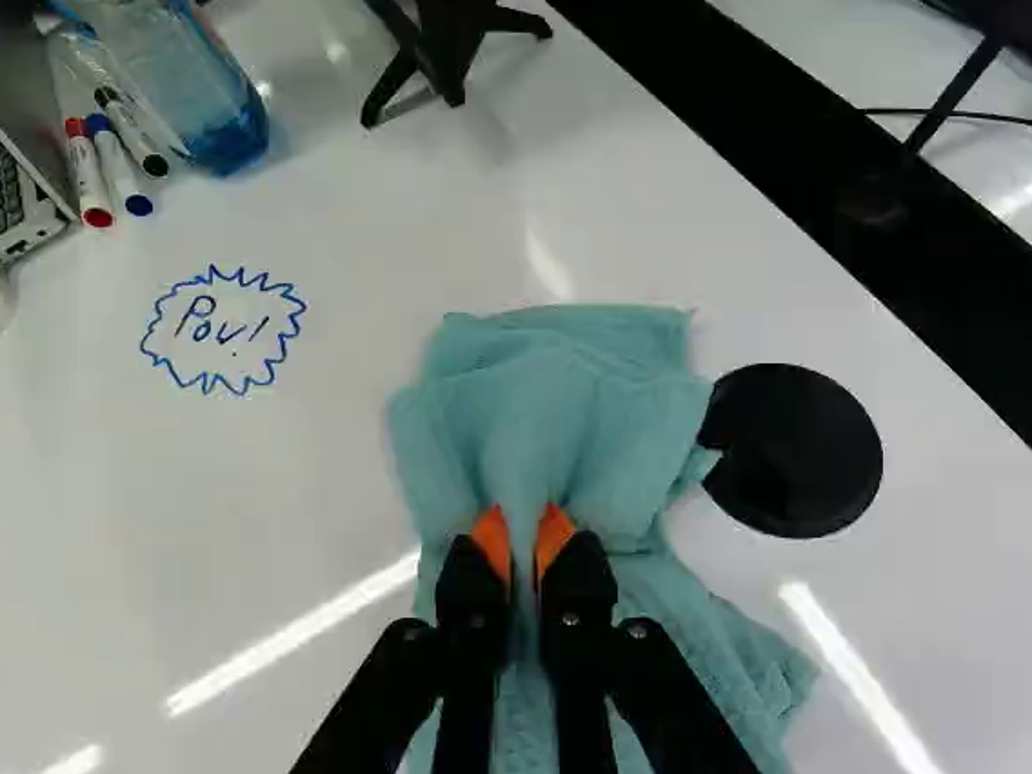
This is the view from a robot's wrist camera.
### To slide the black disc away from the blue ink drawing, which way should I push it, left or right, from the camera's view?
Right

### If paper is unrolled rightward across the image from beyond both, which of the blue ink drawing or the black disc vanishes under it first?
The blue ink drawing

